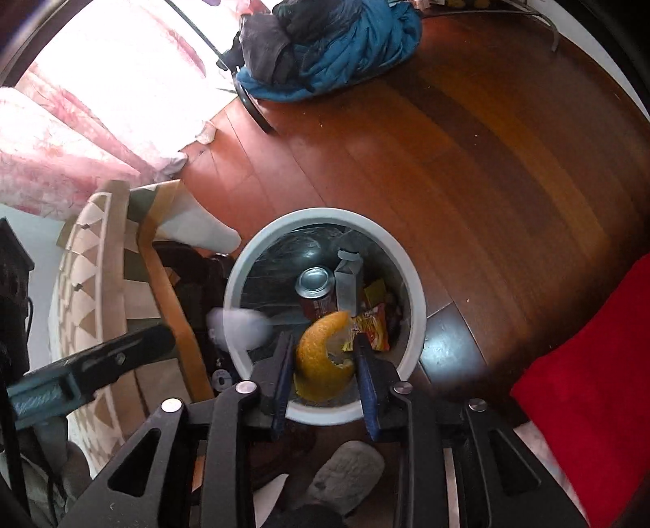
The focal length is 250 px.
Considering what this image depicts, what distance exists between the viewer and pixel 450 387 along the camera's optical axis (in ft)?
1.443

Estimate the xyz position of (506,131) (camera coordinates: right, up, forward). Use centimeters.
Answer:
(49.2, 38.6, 44.7)

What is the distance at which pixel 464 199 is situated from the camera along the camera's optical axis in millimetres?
481

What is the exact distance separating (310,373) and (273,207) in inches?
23.89

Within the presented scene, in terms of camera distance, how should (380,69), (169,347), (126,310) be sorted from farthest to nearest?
(380,69) → (126,310) → (169,347)

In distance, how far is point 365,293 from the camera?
45.4cm

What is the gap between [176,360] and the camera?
0.330 m

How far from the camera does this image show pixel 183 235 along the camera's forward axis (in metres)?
0.520

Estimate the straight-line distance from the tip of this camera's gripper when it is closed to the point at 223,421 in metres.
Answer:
0.073

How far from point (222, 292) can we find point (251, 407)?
0.608 m

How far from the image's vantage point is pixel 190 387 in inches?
13.05

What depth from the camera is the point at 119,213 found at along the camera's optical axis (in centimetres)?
34.0

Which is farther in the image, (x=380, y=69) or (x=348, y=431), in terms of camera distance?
(x=380, y=69)

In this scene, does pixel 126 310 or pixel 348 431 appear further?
pixel 348 431

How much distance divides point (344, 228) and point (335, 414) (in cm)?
21.7

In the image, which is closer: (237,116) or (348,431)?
(348,431)

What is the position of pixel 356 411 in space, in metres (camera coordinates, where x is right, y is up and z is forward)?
(0.037, -0.145, 0.241)

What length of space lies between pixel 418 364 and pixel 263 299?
1.121 ft

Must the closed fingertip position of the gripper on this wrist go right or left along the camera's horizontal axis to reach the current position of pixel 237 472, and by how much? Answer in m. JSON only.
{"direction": "left", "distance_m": 0.022}

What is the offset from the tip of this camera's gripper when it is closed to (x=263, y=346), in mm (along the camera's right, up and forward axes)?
(-86, -65, 221)

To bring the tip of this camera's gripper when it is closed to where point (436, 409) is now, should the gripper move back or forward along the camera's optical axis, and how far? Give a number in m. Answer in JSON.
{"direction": "back", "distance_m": 0.059}

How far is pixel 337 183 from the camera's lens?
59.9 cm

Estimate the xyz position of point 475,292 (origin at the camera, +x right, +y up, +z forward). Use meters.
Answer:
(0.320, -0.032, 0.452)

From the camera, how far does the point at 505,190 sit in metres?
0.445

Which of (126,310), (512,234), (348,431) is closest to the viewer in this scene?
(126,310)

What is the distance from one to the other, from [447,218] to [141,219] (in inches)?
25.57

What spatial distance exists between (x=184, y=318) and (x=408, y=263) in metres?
0.368
